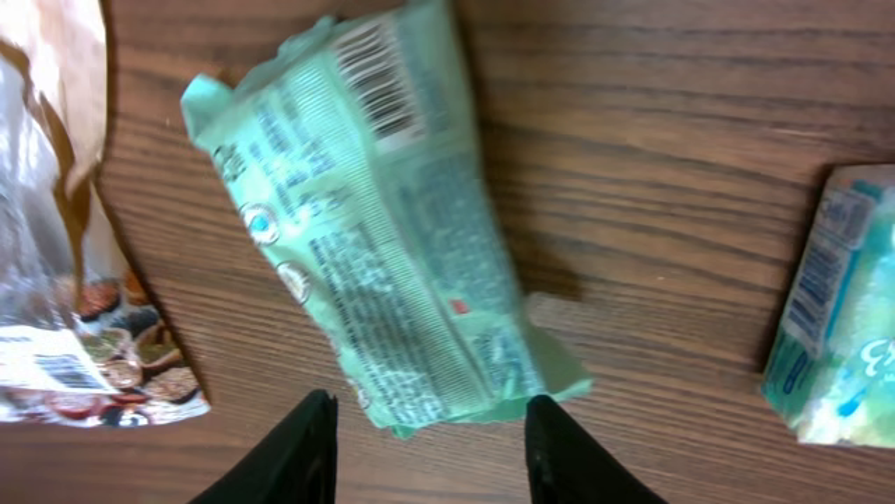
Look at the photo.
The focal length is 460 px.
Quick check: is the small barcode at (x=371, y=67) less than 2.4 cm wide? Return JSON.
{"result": true}

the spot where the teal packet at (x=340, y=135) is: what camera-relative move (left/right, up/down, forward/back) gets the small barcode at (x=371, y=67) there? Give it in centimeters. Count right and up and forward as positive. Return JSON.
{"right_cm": -0.8, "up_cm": -1.4, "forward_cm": 0.5}

